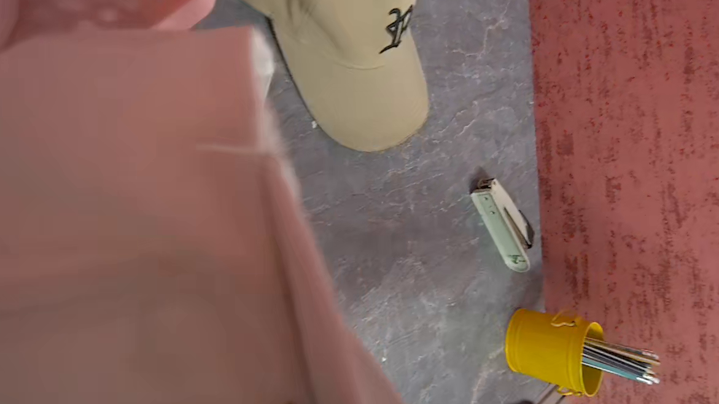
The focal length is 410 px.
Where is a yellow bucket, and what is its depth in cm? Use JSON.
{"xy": [542, 345], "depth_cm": 59.3}
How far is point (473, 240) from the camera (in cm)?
57.8
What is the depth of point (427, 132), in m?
0.51
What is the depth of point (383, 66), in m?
0.42
